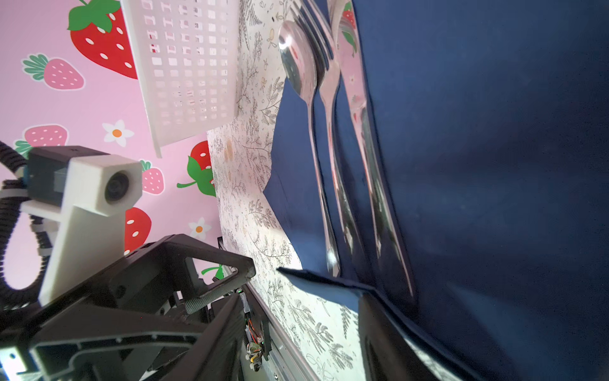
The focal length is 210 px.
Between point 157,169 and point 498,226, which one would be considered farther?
point 157,169

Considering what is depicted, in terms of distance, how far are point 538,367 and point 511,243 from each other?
3.6 centimetres

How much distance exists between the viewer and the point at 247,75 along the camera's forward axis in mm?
254

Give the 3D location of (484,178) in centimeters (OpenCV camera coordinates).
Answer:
(6.1, -0.2, 7.1)

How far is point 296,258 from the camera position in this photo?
21.1cm

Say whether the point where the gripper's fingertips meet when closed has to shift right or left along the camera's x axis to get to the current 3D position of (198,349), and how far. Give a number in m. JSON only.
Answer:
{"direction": "left", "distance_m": 0.030}

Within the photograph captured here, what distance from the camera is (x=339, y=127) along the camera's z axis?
0.13 metres

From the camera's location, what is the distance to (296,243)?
0.646 feet

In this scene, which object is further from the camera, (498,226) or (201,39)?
(201,39)

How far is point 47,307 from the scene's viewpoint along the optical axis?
119mm

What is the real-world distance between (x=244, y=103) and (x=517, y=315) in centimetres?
28.9

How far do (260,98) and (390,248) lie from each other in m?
0.19

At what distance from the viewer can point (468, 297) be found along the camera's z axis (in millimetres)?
80

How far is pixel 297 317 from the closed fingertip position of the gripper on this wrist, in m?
0.16

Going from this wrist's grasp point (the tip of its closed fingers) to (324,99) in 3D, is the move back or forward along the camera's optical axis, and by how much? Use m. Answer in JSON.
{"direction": "forward", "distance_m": 0.040}

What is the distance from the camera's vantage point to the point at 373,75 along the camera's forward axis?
10.2cm

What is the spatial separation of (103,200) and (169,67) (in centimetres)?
14.8

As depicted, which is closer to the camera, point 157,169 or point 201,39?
point 201,39

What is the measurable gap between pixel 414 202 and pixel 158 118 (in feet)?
0.85

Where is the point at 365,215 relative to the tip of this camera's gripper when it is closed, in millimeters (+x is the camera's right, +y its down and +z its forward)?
(36, -35, 24)

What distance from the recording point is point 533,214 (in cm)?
6.2

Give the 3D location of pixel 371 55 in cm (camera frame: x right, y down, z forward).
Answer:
(3.3, -5.8, 10.1)

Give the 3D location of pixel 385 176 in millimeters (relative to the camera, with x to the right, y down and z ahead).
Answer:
(41, -4, 104)

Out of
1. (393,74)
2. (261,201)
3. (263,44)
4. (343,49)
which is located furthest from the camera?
(261,201)

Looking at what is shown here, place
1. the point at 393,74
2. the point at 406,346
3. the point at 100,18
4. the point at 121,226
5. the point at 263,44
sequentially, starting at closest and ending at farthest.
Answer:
1. the point at 406,346
2. the point at 393,74
3. the point at 121,226
4. the point at 263,44
5. the point at 100,18

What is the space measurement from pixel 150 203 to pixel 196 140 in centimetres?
20.5

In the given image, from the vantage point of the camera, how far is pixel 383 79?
0.10 metres
